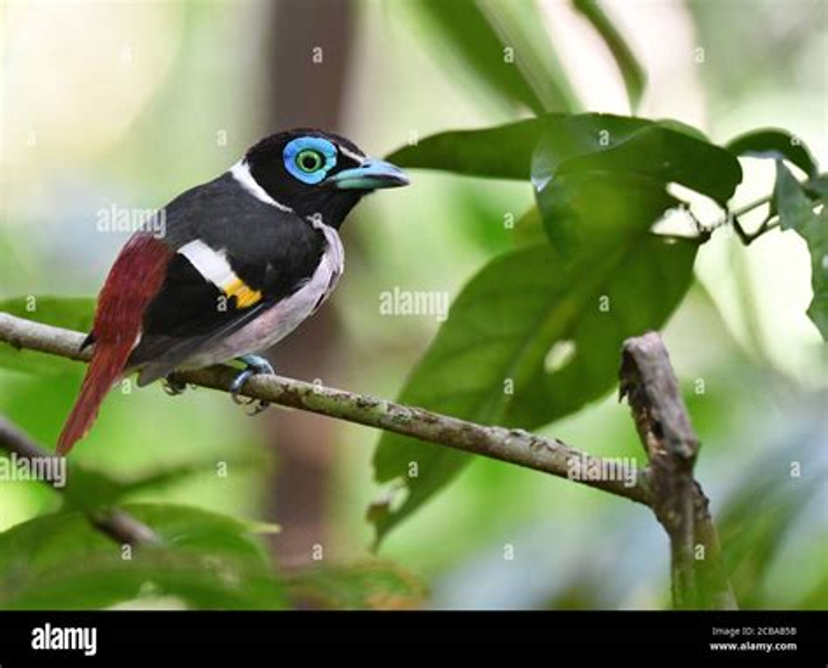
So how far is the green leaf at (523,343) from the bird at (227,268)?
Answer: 100 millimetres
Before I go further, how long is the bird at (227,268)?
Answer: 142 millimetres
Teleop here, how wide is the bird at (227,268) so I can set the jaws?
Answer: 59 millimetres
